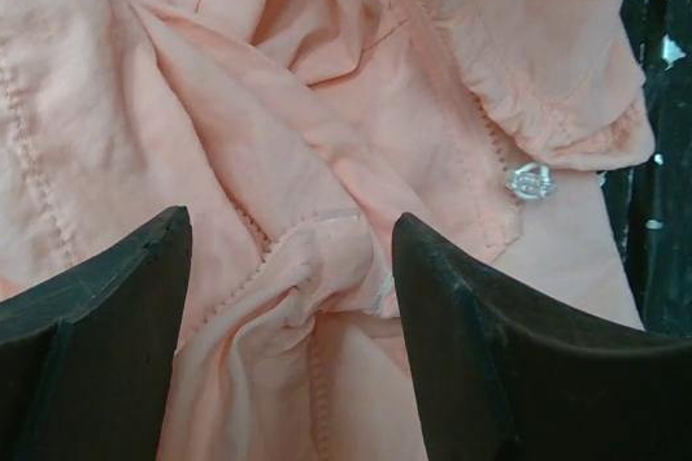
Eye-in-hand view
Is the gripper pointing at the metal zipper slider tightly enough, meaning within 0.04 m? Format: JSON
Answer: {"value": false}
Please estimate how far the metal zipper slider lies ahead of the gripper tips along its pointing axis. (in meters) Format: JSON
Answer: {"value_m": 0.041}
